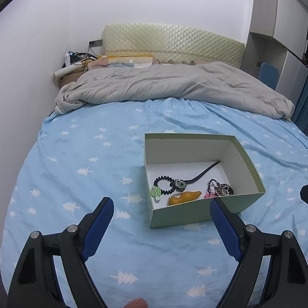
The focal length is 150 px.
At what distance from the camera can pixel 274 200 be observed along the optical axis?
319mm

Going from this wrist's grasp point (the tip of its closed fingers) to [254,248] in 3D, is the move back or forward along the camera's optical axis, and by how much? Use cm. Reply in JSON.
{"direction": "back", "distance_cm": 8.0}

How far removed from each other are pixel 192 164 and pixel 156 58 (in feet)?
5.06

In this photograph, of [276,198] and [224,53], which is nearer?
[276,198]

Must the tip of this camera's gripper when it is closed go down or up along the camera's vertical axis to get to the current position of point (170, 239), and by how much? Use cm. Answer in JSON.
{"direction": "down", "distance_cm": 13.6}

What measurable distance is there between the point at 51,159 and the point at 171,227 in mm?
413

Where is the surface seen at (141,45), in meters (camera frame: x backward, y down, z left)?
(-1.313, -1.230, 0.159)

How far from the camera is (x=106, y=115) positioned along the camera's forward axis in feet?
1.89

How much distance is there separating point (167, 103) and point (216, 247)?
588 millimetres

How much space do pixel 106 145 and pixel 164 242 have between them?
1.084 feet

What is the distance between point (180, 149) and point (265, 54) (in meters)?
2.27

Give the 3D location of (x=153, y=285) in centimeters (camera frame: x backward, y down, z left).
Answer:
(-19.1, 24.4, 0.5)

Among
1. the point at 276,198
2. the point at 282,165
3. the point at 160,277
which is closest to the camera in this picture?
the point at 160,277

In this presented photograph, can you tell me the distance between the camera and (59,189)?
0.32 m

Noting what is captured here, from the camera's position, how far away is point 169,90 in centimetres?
67.1

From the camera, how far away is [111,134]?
489mm

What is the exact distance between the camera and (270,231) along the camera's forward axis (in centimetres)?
25.3

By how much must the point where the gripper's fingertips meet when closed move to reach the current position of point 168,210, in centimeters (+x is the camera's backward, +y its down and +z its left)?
(-8.6, 4.9, -1.6)

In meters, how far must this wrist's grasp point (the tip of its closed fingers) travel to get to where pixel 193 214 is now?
0.16

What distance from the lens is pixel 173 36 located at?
1.26 m

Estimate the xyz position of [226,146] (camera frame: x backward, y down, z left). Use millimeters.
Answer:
(-373, -23, -201)

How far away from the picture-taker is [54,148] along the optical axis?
42.8 cm

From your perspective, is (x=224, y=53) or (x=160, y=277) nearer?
(x=160, y=277)

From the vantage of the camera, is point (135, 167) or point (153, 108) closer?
point (135, 167)

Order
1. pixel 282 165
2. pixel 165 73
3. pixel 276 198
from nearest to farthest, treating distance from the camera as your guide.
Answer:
pixel 276 198 < pixel 282 165 < pixel 165 73

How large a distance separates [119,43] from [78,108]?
1.21 meters

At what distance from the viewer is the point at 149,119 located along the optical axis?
55.6 centimetres
